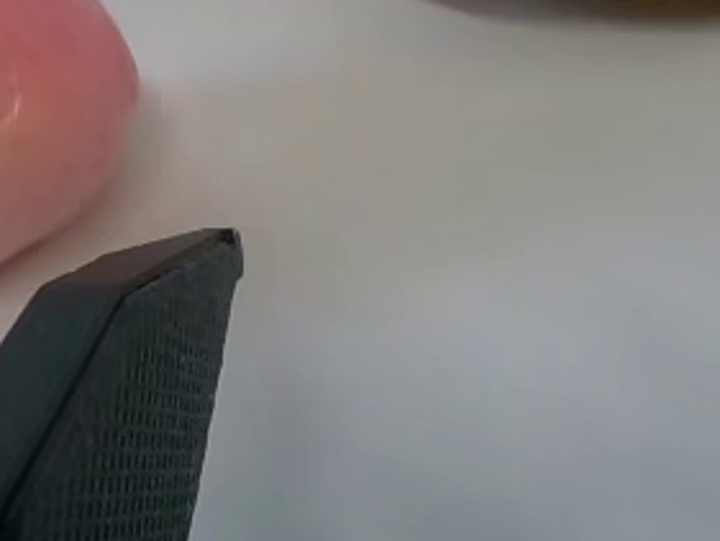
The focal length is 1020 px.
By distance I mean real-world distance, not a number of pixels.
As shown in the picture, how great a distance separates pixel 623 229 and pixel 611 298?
1.7cm

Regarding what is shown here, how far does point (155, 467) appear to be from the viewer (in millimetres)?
85

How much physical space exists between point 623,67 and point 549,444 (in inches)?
3.82

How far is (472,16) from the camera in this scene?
0.228m

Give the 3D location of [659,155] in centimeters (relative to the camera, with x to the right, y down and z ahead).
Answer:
(5.8, -2.2, 19.0)

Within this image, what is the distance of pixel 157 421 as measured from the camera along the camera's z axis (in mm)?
86

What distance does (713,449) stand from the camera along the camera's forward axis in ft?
0.471

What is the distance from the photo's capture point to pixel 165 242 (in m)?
0.101

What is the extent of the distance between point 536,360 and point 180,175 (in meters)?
0.080

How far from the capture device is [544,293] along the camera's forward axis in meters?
0.168

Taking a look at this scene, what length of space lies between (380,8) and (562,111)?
0.056m

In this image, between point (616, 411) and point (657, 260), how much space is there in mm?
33

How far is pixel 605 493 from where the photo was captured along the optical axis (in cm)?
14.1

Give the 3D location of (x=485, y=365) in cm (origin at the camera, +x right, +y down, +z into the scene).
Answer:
(2.0, 1.5, 15.9)

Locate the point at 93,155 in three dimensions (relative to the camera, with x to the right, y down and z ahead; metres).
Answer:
(-0.044, -0.019, 0.173)

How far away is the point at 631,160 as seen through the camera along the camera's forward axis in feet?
0.622

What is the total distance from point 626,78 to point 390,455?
10.2 centimetres

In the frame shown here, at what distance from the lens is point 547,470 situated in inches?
5.69
